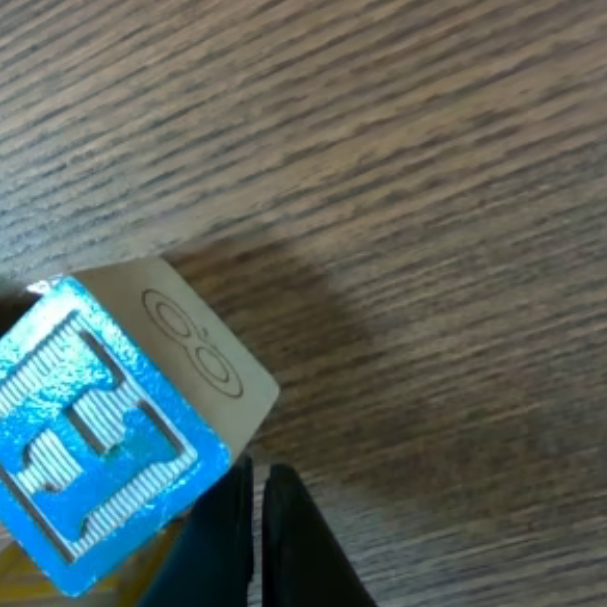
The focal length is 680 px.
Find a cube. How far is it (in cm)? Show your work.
Position in the image: (102, 416)
Edges: (19, 323), (186, 506)
Size in pixels = √((186 - 19)² + (506 - 323)²) = 248 px
True size ≈ 2.9 cm
Depth = focal length × true size / size in pixels = 680 × 2.9 / 248 = 8.0 cm
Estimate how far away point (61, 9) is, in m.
0.109
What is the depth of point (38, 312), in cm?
8.0
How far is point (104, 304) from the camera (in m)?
0.079
